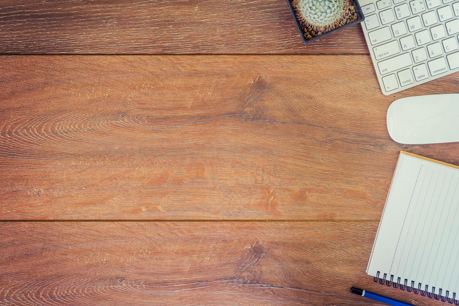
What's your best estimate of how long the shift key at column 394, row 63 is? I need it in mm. Somewhere around 40 millimeters.
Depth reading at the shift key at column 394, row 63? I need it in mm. I'd estimate 474 millimeters.
